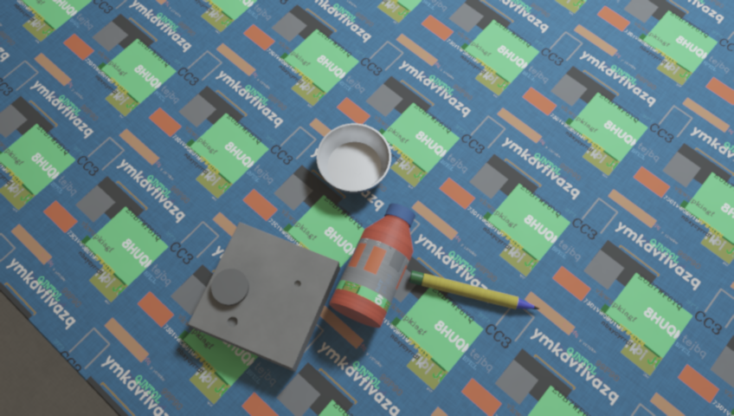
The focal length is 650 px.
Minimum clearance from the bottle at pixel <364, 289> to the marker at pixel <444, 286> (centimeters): 1 centimetre
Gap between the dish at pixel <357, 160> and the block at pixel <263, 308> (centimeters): 7 centimetres
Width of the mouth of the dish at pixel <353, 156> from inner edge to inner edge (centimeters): 8 centimetres
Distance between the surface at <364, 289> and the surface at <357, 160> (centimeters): 17 centimetres
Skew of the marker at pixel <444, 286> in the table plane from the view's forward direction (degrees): 75 degrees
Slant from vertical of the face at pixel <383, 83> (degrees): 90 degrees
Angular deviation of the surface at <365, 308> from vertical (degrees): 71 degrees
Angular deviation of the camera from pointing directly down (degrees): 20 degrees
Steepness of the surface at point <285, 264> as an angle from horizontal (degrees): 0 degrees
